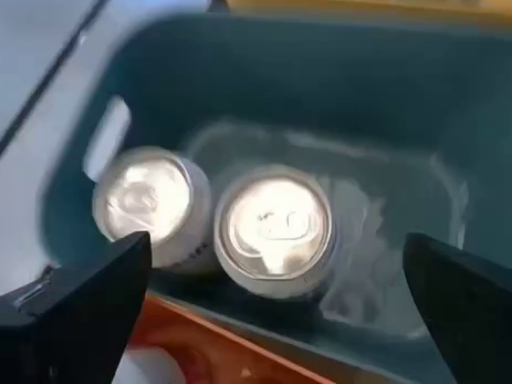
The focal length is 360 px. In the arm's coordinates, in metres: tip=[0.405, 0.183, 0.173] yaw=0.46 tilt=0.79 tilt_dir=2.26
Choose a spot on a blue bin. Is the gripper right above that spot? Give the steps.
Blue bin: pixel (497, 162)
Where the gripper would land: (283, 277)
Error right in the picture ≈ 0.137 m
Error up in the picture ≈ 0.084 m
Picture right, in the arm's axes = (cos(yaw), sin(yaw)) = (cos(0.46), sin(0.46)) = (0.896, 0.444)
Picture up, in the arm's axes = (-sin(yaw), cos(yaw)) = (-0.444, 0.896)
Move = error right · picture right + error up · picture up = 0.137 · (0.896, 0.444) + 0.084 · (-0.444, 0.896) = (0.085, 0.136) m
Target = tip + move = (0.405, 0.183) + (0.085, 0.136) = (0.490, 0.319) m
Distance to move = √(0.085² + 0.136²) = 0.160 m
Lined up (within 0.02 m)? 0.160 ≥ 0.02, so no
